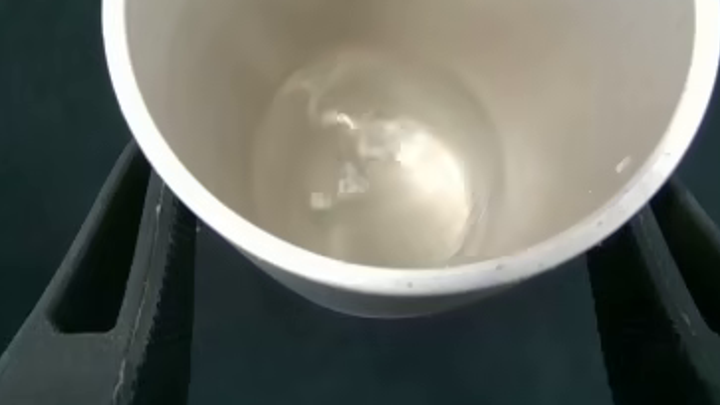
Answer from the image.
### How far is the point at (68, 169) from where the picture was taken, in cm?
About 23.5 centimetres.

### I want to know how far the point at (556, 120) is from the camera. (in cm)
About 12.8 centimetres.

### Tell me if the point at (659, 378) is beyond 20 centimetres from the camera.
No.

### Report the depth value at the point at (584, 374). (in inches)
About 9.2 inches.

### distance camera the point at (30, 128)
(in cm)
About 23.6 centimetres.

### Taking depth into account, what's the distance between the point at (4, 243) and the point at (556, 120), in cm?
About 20.1 centimetres.

